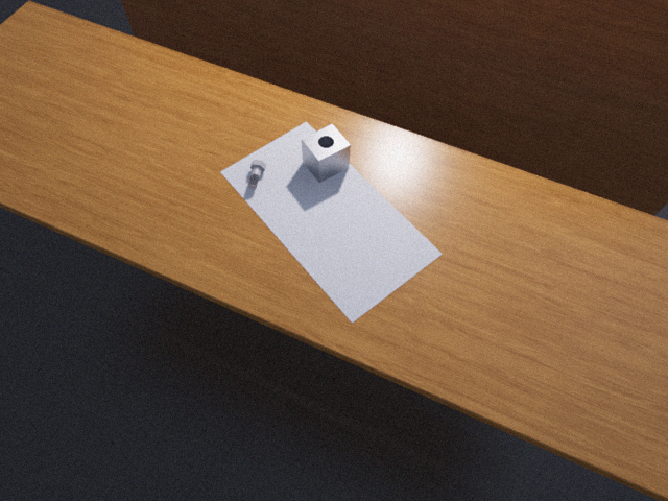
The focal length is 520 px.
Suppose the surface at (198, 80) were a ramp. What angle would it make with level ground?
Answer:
~0 deg
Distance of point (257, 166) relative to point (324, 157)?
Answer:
~0.160 metres
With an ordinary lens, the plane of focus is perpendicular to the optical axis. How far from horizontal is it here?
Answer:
~29 deg
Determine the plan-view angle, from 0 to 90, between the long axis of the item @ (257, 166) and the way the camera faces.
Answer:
~9 deg
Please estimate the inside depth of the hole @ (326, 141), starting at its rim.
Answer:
~0.028 metres
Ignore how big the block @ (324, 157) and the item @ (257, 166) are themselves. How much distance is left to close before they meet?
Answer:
~0.083 metres
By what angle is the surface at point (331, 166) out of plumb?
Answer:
~0 deg
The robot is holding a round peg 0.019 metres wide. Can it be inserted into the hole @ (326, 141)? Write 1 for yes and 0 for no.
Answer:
1
